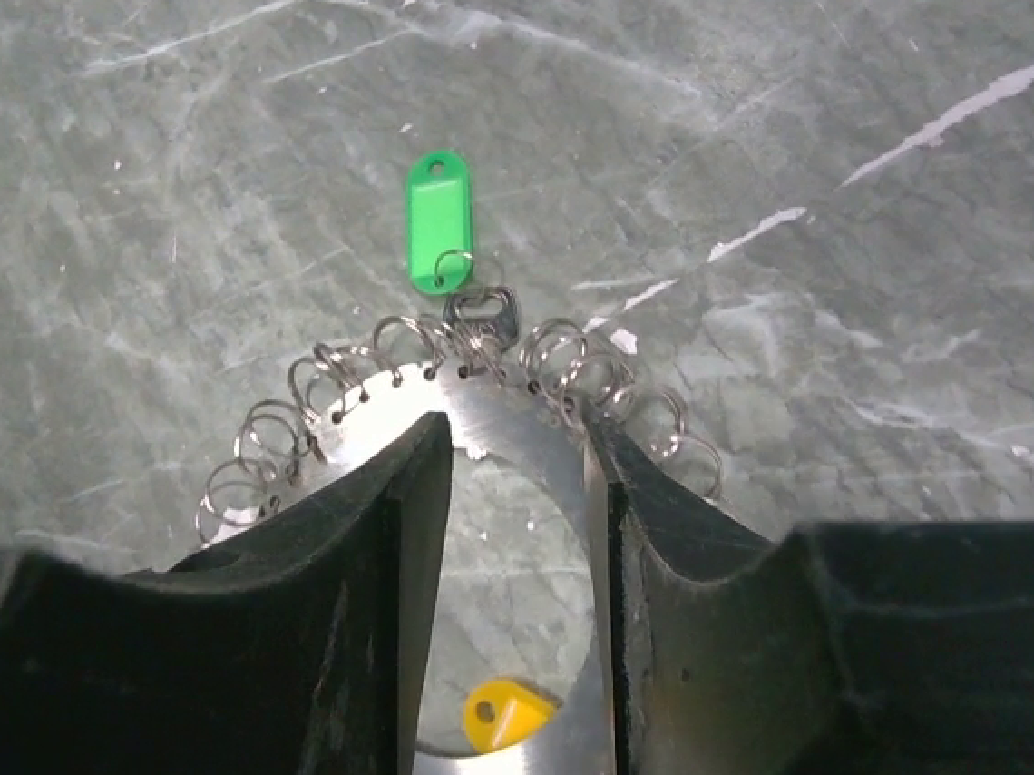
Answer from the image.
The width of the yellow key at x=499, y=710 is 0.7 inches.
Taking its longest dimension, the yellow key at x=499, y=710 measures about 1.0 inches.
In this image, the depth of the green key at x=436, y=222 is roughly 9.0 inches.
